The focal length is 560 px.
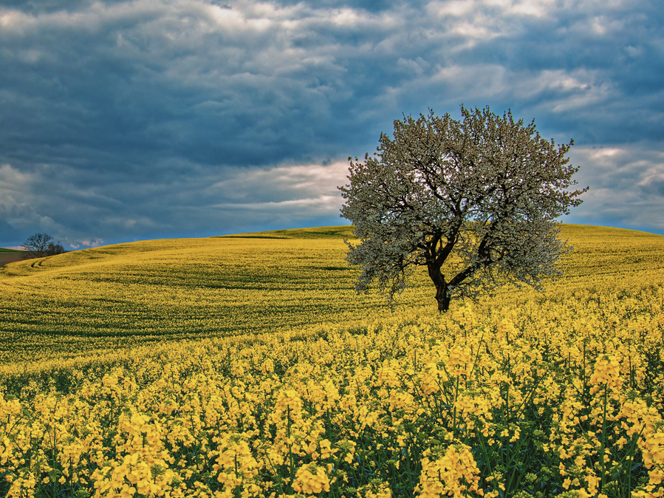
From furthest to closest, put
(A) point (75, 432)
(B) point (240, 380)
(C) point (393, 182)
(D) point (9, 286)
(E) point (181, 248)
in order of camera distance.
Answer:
1. (E) point (181, 248)
2. (D) point (9, 286)
3. (C) point (393, 182)
4. (B) point (240, 380)
5. (A) point (75, 432)

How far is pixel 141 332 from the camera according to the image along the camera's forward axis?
80.2ft

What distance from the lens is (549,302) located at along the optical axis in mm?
17447

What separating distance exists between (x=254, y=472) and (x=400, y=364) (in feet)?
11.7

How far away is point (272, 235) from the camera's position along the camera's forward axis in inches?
2889

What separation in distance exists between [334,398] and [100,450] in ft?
8.14

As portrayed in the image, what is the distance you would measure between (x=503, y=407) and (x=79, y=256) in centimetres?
5179

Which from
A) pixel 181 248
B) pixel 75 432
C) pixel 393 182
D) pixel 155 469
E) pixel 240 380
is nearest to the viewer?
pixel 155 469

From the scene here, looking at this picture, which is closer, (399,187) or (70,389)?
(70,389)

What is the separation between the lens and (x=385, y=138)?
20.8 m

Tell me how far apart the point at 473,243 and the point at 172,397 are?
15.0 metres

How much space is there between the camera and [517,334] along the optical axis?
9854mm

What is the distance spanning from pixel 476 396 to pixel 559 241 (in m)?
17.9

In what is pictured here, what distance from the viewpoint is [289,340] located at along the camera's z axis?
655 inches

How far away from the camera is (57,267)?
44.6m

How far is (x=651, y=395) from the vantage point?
20.6ft

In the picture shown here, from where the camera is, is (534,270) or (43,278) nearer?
(534,270)

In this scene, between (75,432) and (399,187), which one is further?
(399,187)

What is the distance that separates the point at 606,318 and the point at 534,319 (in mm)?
1188

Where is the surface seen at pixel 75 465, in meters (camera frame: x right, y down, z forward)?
(-2.53, 2.15, 5.06)

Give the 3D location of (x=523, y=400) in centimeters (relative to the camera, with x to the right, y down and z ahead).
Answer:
(199, 166, 651)

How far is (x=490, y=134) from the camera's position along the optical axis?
67.9 ft

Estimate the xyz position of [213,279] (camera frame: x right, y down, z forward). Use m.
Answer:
(-7.77, 1.99, 35.91)
